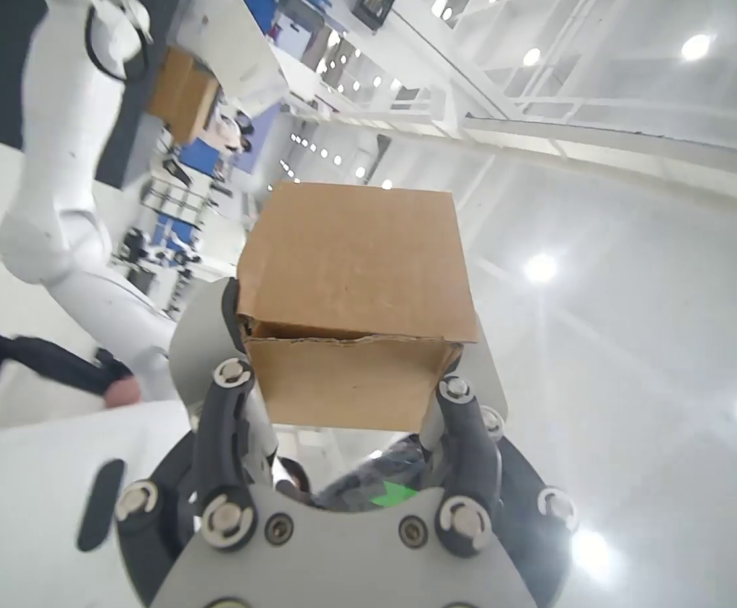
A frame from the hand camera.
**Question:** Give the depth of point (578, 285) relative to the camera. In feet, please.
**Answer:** Roughly 17.7 feet.

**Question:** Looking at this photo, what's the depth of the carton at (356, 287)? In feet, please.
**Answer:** Around 0.3 feet.

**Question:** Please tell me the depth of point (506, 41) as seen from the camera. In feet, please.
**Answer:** It's 21.7 feet away.

